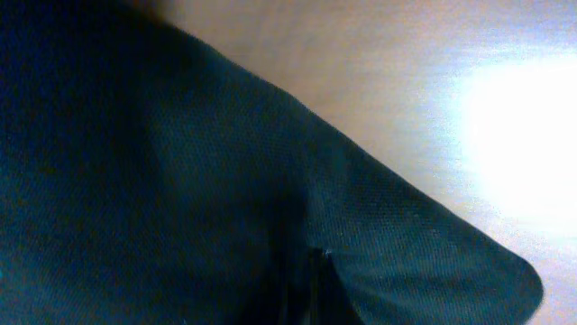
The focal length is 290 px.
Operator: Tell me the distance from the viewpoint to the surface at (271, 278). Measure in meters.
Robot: Depth: 0.074 meters.
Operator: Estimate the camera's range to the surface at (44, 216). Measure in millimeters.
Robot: Maybe 99 millimeters.
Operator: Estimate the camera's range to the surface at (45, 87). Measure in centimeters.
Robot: 9.2 centimeters from the camera.
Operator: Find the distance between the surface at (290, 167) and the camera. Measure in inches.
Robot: Somewhere near 3.9 inches.
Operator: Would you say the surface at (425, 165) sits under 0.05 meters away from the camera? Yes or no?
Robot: no
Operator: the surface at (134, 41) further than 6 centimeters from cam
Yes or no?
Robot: yes
